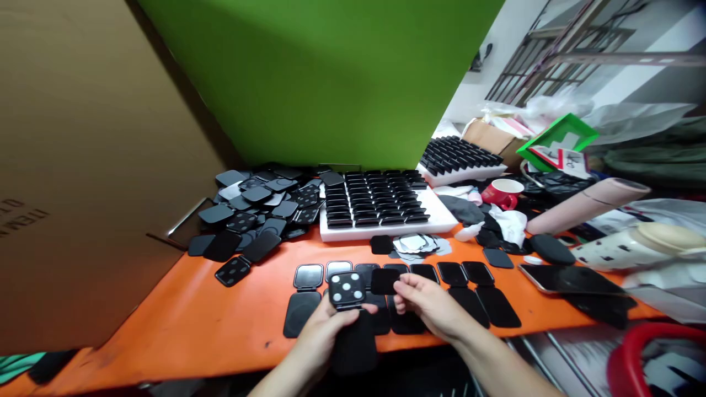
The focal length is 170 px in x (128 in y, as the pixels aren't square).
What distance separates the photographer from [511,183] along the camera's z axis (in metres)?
0.531

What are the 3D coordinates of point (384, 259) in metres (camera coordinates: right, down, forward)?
(0.065, 0.194, 0.408)

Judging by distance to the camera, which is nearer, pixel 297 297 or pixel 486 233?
pixel 297 297

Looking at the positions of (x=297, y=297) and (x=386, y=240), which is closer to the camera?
(x=297, y=297)

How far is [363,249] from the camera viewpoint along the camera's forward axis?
0.430 m

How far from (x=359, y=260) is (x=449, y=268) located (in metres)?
0.211

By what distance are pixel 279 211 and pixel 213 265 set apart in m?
0.196

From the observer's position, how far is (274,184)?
0.491m

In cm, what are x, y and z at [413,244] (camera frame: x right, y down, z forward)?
(13.8, 15.5, 42.6)

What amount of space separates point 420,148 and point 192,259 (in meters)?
0.723

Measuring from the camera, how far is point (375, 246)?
0.427m

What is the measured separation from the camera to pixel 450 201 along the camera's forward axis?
542 millimetres

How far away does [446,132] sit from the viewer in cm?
85.3

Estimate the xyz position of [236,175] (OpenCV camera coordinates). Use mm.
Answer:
(-341, -81, 490)

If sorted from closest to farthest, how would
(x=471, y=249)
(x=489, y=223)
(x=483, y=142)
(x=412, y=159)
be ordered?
(x=471, y=249) → (x=489, y=223) → (x=412, y=159) → (x=483, y=142)

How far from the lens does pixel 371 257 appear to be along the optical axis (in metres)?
0.411

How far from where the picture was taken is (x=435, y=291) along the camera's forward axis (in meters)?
0.258

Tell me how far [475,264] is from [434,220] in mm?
161

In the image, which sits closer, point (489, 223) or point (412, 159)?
point (489, 223)

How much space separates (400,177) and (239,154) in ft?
1.744

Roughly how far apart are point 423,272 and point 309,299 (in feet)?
0.816

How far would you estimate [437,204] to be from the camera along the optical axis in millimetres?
500

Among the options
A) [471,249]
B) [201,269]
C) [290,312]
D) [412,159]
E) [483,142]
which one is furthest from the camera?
[483,142]
